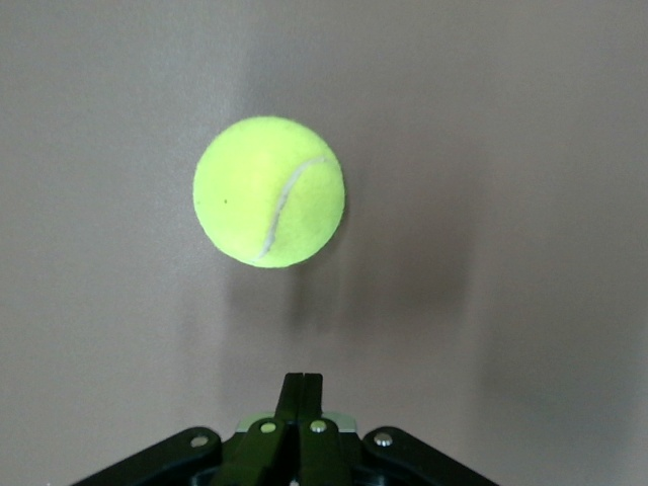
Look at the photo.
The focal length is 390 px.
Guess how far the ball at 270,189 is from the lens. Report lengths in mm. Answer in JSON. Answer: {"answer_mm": 156}
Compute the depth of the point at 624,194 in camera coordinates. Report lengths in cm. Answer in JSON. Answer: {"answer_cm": 22.6}
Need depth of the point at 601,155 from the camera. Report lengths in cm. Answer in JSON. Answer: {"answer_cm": 22.2}
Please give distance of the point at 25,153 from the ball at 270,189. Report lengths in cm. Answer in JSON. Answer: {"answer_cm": 13.4}
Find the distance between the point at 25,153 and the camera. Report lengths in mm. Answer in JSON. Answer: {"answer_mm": 192}
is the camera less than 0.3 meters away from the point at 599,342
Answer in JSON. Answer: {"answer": true}
